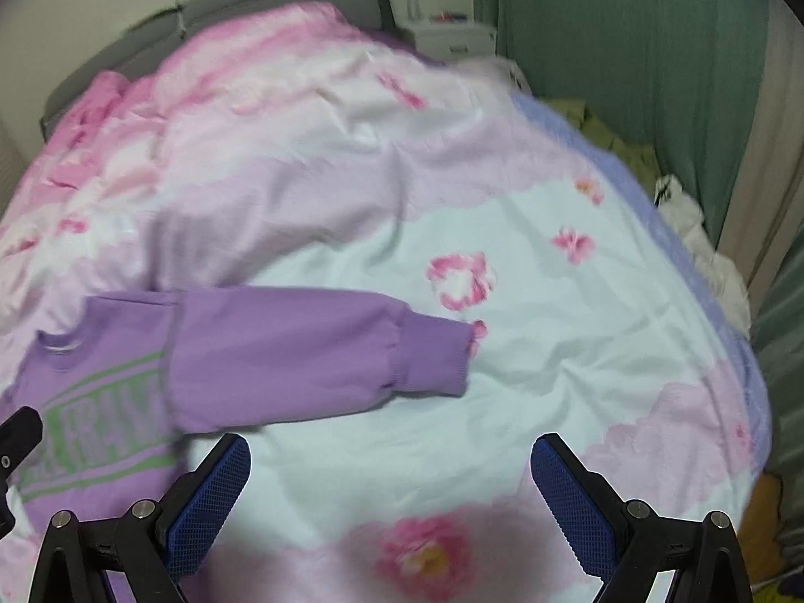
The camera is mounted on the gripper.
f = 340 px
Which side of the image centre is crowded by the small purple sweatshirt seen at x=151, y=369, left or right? Left
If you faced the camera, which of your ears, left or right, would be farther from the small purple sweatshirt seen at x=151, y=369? Left
